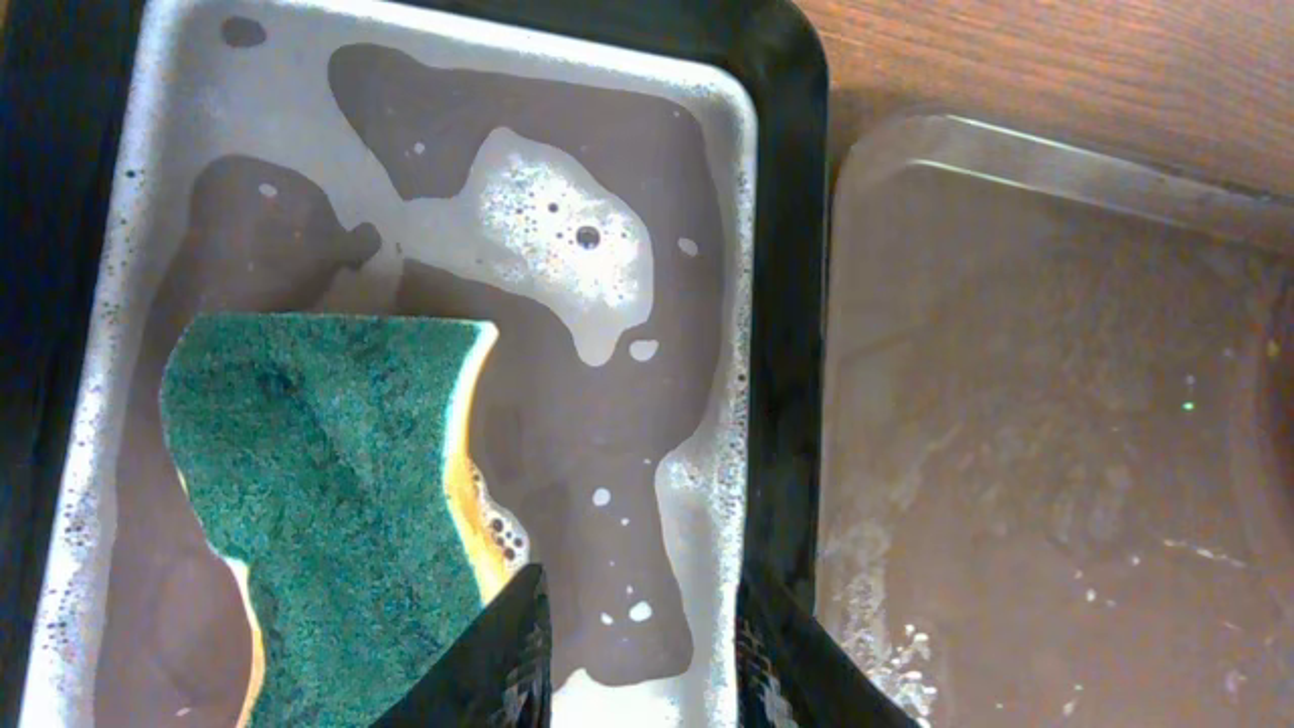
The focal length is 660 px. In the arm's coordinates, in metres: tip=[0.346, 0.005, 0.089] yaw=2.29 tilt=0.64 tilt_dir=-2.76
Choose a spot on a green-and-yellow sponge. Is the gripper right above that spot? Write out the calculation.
Green-and-yellow sponge: at (332, 486)
Where the gripper would land: (564, 529)
Offset right in the picture ~ -0.058 m
Offset up in the picture ~ 0.013 m
Picture right, in the arm's axes = (cos(yaw), sin(yaw)) = (cos(2.29), sin(2.29)) = (-0.659, 0.752)
Picture up, in the arm's axes = (-sin(yaw), cos(yaw)) = (-0.752, -0.659)
Move = offset right * picture right + offset up * picture up = -0.058 * (-0.659, 0.752) + 0.013 * (-0.752, -0.659) = (0.028, -0.052) m
Goal = tip + move = (0.346, 0.005) + (0.028, -0.052) = (0.374, -0.047) m
Length of the move = sqrt(0.028**2 + (-0.052)**2) = 0.059 m
Lined up (within 0.02 m)? 0.059 >= 0.02, so no
